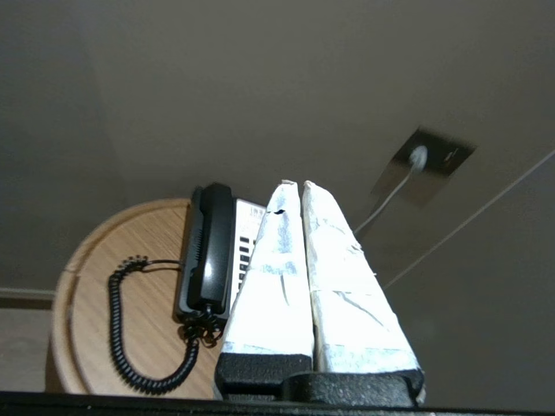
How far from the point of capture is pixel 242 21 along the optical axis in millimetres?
538

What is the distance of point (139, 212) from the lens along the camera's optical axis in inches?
23.06

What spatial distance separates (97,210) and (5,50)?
0.339m

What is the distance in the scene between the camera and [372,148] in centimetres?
77.6

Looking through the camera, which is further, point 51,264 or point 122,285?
point 51,264

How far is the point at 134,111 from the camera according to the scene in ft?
1.984

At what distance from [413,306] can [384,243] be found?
0.267m

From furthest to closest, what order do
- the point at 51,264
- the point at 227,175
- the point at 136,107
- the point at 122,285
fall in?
the point at 51,264 > the point at 227,175 > the point at 136,107 > the point at 122,285

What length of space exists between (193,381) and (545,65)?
2.655 feet

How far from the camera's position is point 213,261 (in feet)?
1.635

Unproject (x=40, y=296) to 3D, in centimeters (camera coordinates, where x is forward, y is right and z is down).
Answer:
(95.2, -62.0, 23.0)

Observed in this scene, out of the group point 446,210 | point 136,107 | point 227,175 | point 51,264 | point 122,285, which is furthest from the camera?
point 446,210

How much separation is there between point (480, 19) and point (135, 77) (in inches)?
21.87

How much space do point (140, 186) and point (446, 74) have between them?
0.603 meters

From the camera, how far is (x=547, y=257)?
33.89 inches

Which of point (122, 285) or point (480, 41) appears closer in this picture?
point (122, 285)

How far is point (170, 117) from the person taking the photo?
24.65 inches

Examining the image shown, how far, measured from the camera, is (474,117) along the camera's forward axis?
2.536 feet

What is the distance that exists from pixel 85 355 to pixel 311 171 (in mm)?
529

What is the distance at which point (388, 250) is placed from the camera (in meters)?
1.076

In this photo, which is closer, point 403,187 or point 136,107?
point 136,107

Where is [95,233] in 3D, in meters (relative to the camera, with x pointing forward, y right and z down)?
(0.521, -0.257, 0.035)

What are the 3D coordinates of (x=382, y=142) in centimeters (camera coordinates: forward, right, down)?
(76.9, 21.2, -13.3)
